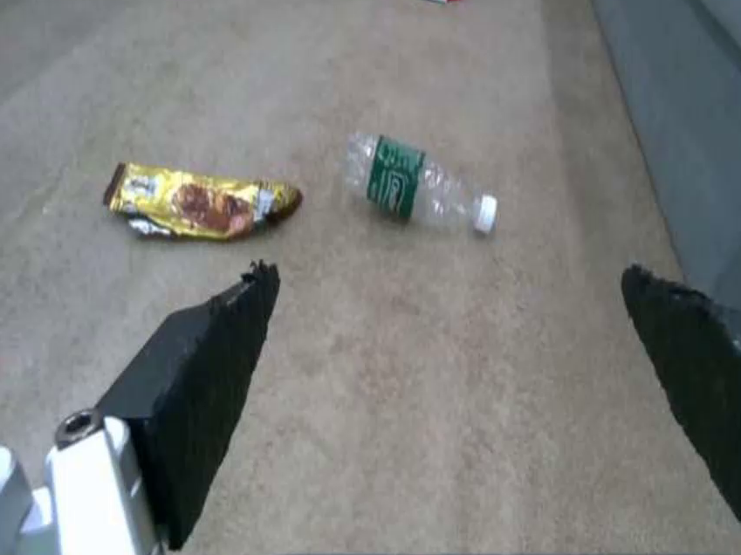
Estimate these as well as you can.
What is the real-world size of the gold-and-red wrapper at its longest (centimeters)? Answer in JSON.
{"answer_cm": 19.0}
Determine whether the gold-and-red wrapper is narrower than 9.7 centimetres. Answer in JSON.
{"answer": true}
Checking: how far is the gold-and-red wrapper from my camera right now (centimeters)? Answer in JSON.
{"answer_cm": 48.1}
